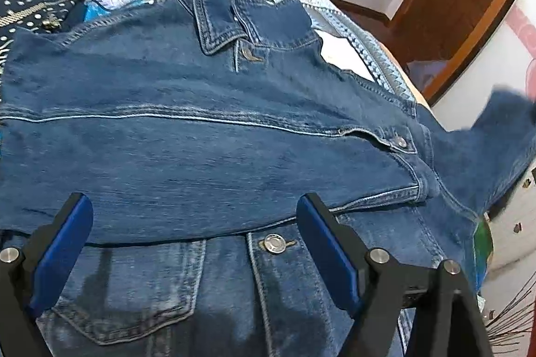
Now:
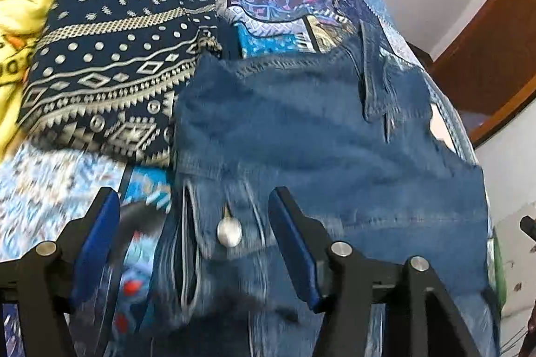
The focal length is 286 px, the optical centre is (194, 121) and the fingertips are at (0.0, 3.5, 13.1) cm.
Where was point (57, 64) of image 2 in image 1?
out of view
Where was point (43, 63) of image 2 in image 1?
out of view
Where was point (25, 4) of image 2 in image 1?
out of view
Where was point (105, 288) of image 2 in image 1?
out of view
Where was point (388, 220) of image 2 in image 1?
[199, 138]
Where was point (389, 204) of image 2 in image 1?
[208, 124]
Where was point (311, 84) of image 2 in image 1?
[131, 32]
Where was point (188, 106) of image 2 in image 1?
[8, 71]
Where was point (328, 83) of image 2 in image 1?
[154, 29]
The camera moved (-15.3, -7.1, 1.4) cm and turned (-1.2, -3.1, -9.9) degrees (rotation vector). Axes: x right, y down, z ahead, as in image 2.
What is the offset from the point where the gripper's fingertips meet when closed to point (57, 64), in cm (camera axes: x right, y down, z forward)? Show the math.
Match in image 1: out of view, so can't triangulate
Depth by eye: about 22.8 cm
Right of the camera: about -12.0 cm
Down from the camera: about -5.0 cm
Offset = (right, down, depth) - fingertips = (-12.0, -5.0, 22.8) - (0.0, 3.5, 13.1) = (-12.0, -8.5, 9.7) cm
Between the fingers? no
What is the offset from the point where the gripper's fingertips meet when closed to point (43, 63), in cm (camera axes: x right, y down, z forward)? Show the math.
Match in image 1: out of view, so can't triangulate
Depth by eye: about 22.6 cm
Right of the camera: about -13.4 cm
Down from the camera: about -5.2 cm
Offset = (right, down, depth) - fingertips = (-13.4, -5.2, 22.6) - (0.0, 3.5, 13.1) = (-13.4, -8.7, 9.5) cm
Between the fingers? no
